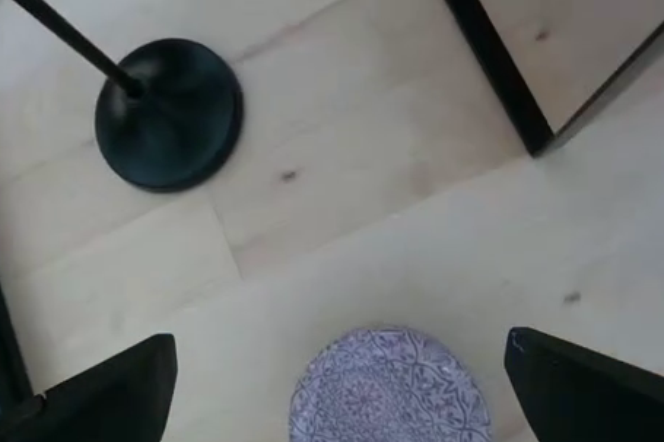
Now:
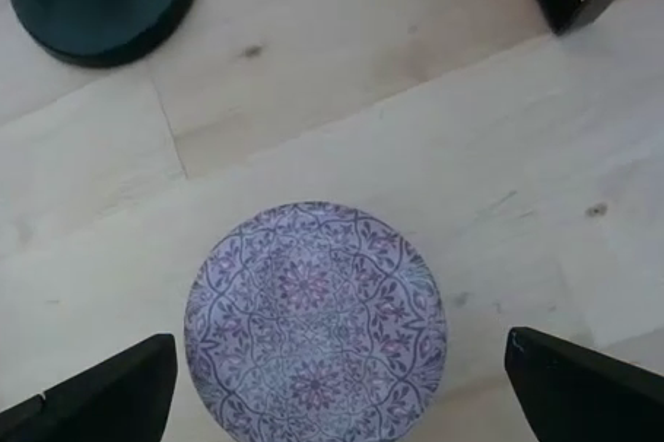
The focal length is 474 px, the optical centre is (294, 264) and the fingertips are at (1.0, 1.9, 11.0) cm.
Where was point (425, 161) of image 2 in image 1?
[435, 259]
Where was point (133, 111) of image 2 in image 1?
[198, 226]
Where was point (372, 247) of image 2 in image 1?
[394, 351]
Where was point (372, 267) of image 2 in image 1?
[401, 365]
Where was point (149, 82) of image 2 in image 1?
[209, 202]
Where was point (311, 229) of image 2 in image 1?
[347, 361]
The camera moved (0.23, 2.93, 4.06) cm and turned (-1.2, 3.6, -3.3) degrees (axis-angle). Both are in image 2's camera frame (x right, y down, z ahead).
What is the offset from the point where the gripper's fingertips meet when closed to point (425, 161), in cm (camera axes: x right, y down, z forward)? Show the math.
Match in image 1: (435, 259)
Lens distortion: small
Corrected for the turn = (435, 259) rotated by (1.2, -3.6, 3.3) degrees = (404, 256)
Parallax in y = 256 − 161 = 95 px
Pixels from centre = 256 − 264 = -8 px
Depth = (focal length × move down − pixels from centre × move ahead) ÷ parallax = (474 × 2.93 − (-8) × 4.06) ÷ 95 = (1388.82 − (-32.48)) ÷ 95 = 1421.3 ÷ 95 = 15.0 cm
Right of the camera = (x − centre x) × depth ÷ focal length = (425 − 294) × 15.0 ÷ 474 = 4.1 cm
Down from the camera = (y − centre y) × depth ÷ focal length = (161 − 264) × 15.0 ÷ 474 = -3.3 cm
From the fingertips = (right, down, depth) − fingertips = (4.1, -3.3, 15.0) − (1.0, 1.9, 11.0) = (3.1, -5.2, 4.0) cm
If I closed now, would that point be between the fingertips? no
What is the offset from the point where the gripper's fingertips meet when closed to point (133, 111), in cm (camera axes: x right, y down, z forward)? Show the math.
Match in image 1: (198, 226)
Lens distortion: small
Corrected for the turn = (198, 226) rotated by (1.2, -3.6, 3.3) degrees = (169, 209)
Parallax in y = 209 − 111 = 98 px
Pixels from centre = 209 − 264 = -55 px
Depth = (focal length × move down − pixels from centre × move ahead) ÷ parallax = (474 × 2.93 − (-55) × 4.06) ÷ 98 = (1388.82 − (-223.3)) ÷ 98 = 1612.12 ÷ 98 = 16.5 cm
Right of the camera = (x − centre x) × depth ÷ focal length = (133 − 294) × 16.5 ÷ 474 = -5.6 cm
Down from the camera = (y − centre y) × depth ÷ focal length = (111 − 264) × 16.5 ÷ 474 = -5.3 cm
From the fingertips = (right, down, depth) − fingertips = (-5.6, -5.3, 16.5) − (1.0, 1.9, 11.0) = (-6.6, -7.2, 5.5) cm
If I closed now, would that point be between the fingertips? no
